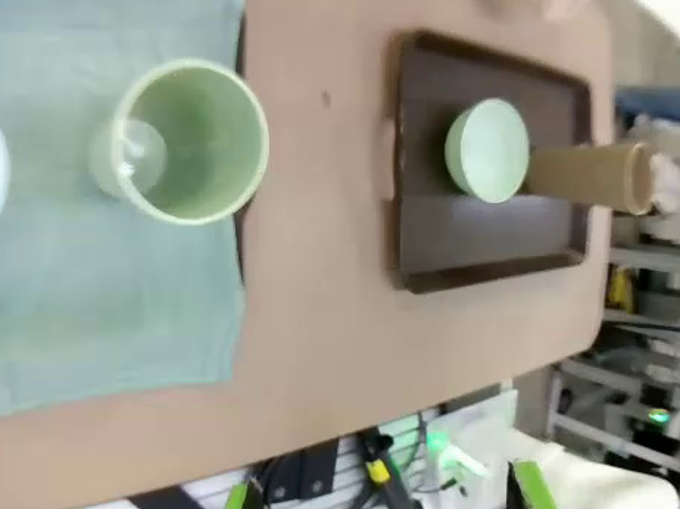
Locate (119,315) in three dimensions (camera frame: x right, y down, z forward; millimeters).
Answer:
(-182, 48, 414)

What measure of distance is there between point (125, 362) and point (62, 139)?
0.194 metres

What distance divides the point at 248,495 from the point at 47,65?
1.207 ft

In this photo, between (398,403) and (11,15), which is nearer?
(11,15)

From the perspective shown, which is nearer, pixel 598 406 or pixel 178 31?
pixel 178 31

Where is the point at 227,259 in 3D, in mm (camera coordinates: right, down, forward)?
(-97, 4, 456)

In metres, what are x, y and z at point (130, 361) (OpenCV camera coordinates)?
(-0.182, 0.090, 0.431)

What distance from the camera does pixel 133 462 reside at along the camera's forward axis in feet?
1.483

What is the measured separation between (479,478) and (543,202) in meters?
0.479

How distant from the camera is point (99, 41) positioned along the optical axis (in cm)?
37.5

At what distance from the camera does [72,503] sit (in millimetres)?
411

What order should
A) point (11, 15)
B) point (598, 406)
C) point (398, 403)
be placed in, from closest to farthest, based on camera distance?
point (11, 15) → point (398, 403) → point (598, 406)

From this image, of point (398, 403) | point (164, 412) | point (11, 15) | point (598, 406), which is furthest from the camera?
point (598, 406)

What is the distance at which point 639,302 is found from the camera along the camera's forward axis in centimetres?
168.8

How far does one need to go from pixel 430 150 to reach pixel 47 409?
463mm

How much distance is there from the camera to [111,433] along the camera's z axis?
0.435 meters

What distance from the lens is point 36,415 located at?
38.6 cm

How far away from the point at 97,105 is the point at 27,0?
107 millimetres

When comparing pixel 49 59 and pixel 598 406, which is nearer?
pixel 49 59

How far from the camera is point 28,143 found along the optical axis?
13.87 inches

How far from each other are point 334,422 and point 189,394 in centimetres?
19.2

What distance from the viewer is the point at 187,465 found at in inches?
19.40

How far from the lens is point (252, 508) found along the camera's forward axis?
0.122m
